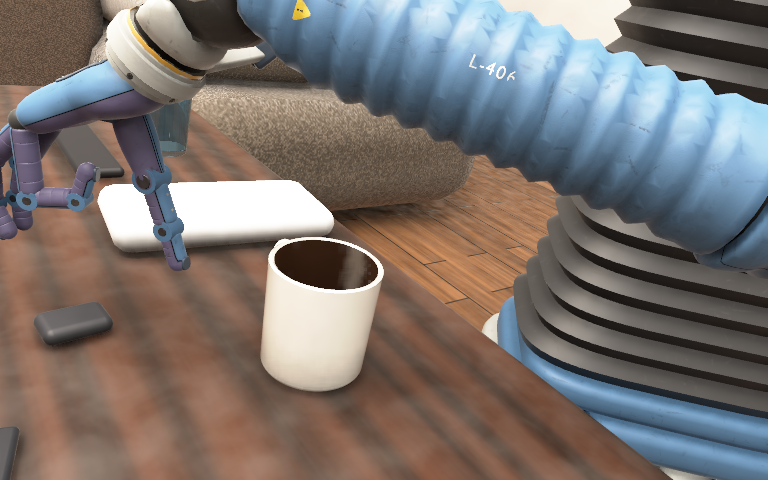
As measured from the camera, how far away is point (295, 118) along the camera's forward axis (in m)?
1.509

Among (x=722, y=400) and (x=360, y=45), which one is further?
(x=722, y=400)

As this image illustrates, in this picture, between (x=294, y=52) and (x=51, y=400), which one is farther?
(x=51, y=400)

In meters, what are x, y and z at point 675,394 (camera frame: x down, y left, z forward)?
(0.232, -0.438, 0.882)

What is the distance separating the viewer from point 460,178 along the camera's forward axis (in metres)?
1.957

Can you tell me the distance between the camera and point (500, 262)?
181.9 centimetres

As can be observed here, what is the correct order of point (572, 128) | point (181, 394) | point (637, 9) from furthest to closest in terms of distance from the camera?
1. point (637, 9)
2. point (181, 394)
3. point (572, 128)

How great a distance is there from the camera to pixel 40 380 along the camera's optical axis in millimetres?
401

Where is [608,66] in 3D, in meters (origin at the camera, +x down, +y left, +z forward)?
(-0.091, -0.117, 0.307)

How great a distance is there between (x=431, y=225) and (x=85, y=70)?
1.651 meters

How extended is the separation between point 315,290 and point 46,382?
19.4 centimetres

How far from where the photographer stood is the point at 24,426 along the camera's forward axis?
36.4cm

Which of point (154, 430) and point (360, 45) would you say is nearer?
point (360, 45)

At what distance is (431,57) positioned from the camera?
308 millimetres

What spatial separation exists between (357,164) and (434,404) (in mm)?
1255

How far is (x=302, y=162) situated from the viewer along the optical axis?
5.062 feet

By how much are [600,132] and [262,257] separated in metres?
0.405

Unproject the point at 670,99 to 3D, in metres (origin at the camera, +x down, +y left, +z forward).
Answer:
(-0.071, -0.145, 0.298)

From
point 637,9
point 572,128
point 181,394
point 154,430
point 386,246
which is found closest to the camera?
point 572,128

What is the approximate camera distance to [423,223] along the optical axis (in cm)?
199.4

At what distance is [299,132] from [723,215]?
1.303 meters

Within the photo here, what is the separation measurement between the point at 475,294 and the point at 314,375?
120.7 centimetres

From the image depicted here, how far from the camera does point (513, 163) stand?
13.19 inches
